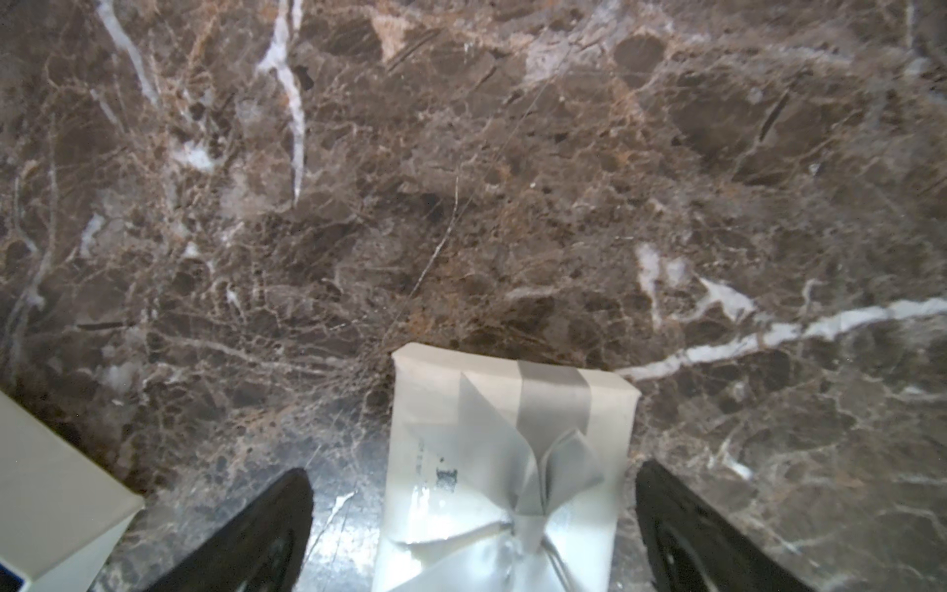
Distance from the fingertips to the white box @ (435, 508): 14 mm.
